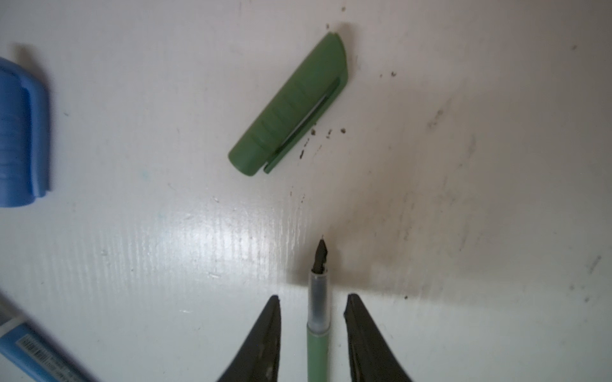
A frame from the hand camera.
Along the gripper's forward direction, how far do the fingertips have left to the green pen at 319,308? 0.7 cm.
